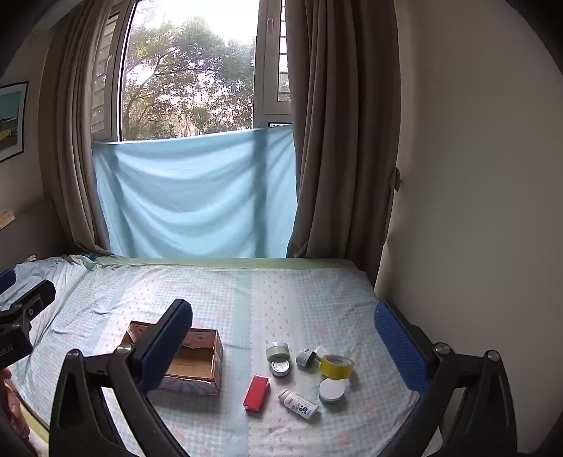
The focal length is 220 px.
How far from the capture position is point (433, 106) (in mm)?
571

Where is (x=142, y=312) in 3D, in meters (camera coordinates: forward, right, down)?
(0.678, -0.553, 0.326)

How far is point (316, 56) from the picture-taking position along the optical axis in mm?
678

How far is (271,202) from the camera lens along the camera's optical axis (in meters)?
1.172

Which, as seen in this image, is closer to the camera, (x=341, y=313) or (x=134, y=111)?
(x=341, y=313)

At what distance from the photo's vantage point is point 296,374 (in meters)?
0.522

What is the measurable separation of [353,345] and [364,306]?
0.656ft

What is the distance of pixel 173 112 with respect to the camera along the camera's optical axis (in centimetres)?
96.6

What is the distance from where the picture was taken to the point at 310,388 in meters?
0.478

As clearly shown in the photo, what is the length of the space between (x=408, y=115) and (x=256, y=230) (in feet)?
3.272

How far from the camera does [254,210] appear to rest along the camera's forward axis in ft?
3.878

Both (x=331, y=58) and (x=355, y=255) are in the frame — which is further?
(x=355, y=255)

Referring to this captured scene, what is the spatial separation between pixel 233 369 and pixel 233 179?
2.925 ft

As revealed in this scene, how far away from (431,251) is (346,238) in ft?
1.485

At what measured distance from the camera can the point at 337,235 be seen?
1.043 meters

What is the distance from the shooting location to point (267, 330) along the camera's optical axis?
672 millimetres

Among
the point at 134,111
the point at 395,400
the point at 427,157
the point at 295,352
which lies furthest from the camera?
the point at 134,111

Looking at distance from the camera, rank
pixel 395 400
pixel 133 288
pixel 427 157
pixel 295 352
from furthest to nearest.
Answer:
1. pixel 133 288
2. pixel 427 157
3. pixel 295 352
4. pixel 395 400

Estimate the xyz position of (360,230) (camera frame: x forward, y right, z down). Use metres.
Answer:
(1.039, 0.394, 0.007)

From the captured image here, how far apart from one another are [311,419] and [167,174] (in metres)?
1.251

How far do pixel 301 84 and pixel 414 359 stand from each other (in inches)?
38.67

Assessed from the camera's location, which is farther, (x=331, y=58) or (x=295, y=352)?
(x=331, y=58)

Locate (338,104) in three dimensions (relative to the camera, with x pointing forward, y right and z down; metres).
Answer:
(0.770, 0.233, -0.520)
